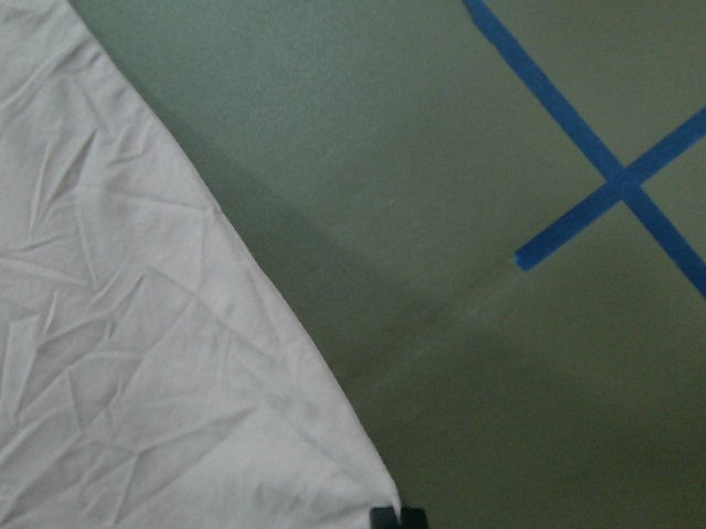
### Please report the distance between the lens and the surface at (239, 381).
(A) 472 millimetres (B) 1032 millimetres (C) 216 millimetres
(C) 216 millimetres

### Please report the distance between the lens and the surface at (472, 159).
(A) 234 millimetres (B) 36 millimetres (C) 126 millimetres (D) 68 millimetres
(A) 234 millimetres

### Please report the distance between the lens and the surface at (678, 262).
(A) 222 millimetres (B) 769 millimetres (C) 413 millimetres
(A) 222 millimetres

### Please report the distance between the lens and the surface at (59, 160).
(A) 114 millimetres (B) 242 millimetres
(B) 242 millimetres

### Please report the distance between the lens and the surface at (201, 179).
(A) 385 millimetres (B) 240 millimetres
(B) 240 millimetres

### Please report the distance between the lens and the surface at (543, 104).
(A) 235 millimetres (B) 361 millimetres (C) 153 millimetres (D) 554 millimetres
(A) 235 millimetres

